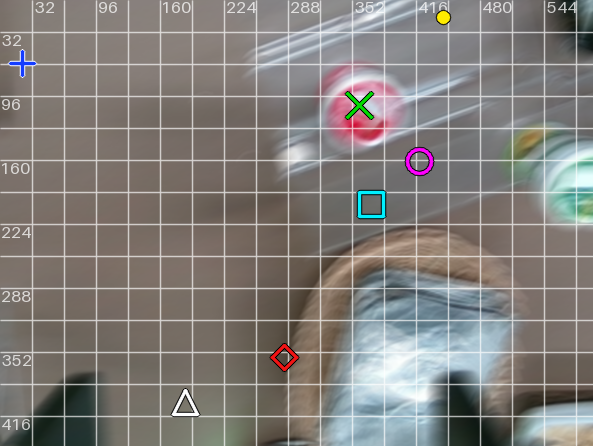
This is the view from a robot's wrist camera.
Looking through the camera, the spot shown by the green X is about 411 mm away.
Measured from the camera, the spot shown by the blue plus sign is 560 mm away.
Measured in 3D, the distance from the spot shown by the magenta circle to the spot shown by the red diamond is 303 mm.
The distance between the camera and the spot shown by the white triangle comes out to 709 mm.
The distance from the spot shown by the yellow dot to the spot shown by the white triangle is 510 mm.
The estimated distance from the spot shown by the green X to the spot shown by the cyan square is 137 mm.
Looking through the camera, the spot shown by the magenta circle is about 506 mm away.
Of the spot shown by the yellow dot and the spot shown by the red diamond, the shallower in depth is the spot shown by the yellow dot.
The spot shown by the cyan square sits 529 mm from the camera.
